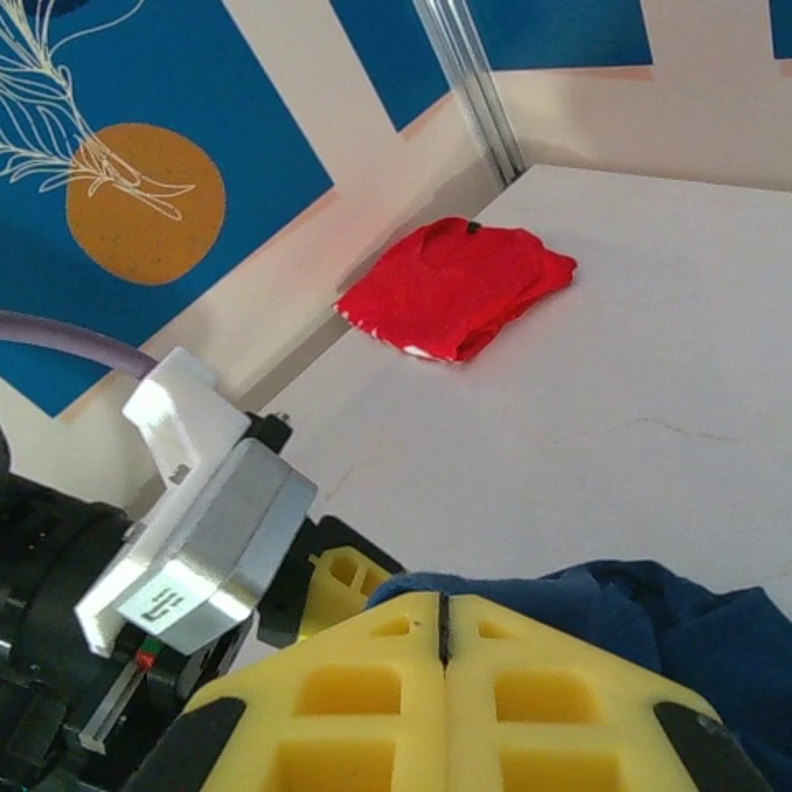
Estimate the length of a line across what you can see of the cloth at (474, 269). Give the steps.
True size ≈ 19.6 cm
Edge pixels: (382, 340), (525, 231)
Size in the image = sqrt((525 - 382)^2 + (340 - 231)^2) = 180 px
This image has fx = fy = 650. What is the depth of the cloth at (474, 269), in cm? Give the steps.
Depth = focal length * true size / size in the image = 650 * 19.6 / 180 = 70.8 cm
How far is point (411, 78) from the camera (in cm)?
79.6
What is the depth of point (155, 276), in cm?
69.7
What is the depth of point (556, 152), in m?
0.841
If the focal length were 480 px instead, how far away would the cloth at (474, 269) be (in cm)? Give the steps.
Depth = focal length * true size / size in the image = 480 * 19.6 / 180 = 52.3 cm
